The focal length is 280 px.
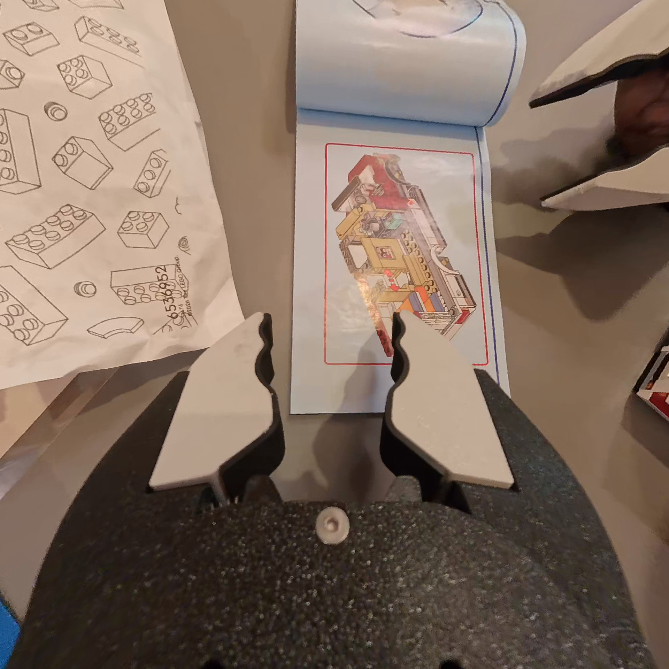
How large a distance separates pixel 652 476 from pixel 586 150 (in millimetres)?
223

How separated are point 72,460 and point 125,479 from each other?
121 millimetres

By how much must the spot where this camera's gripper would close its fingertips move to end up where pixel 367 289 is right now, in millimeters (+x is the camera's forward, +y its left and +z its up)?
(24, -20, 17)

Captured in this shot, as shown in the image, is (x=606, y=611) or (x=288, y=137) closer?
(x=606, y=611)

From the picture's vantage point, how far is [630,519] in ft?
0.54

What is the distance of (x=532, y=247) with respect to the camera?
0.615 feet

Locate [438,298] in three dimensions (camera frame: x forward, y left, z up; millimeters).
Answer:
(172, -63, 22)

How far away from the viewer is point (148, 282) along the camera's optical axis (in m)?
0.13

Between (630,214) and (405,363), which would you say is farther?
(630,214)

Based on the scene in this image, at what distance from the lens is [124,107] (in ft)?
0.40

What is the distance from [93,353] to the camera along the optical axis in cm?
11.4

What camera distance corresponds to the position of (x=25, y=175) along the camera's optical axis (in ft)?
0.36

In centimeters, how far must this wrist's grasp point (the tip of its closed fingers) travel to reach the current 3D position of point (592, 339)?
17.2

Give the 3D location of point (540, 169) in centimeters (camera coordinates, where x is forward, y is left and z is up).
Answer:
(19.7, -14.5, 11.6)

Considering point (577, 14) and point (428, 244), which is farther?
point (577, 14)

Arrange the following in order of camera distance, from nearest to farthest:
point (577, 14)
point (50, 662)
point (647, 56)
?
1. point (50, 662)
2. point (647, 56)
3. point (577, 14)

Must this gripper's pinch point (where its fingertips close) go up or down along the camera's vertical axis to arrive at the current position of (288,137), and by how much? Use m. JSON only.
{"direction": "up", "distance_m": 0.117}

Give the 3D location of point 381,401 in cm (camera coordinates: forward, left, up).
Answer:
(15.9, -2.6, -3.8)

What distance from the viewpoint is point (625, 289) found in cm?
18.9

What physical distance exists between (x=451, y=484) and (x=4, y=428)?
20.5cm

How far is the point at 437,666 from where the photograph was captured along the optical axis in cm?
3.6

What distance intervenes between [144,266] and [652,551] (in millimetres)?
316

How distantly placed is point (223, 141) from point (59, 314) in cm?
13.6

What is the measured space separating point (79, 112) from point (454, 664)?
0.20 meters

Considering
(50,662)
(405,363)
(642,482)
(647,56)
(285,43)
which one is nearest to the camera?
(50,662)

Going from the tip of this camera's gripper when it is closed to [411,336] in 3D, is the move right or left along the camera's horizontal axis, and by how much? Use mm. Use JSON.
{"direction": "right", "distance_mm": 30}

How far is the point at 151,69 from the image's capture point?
0.13 metres
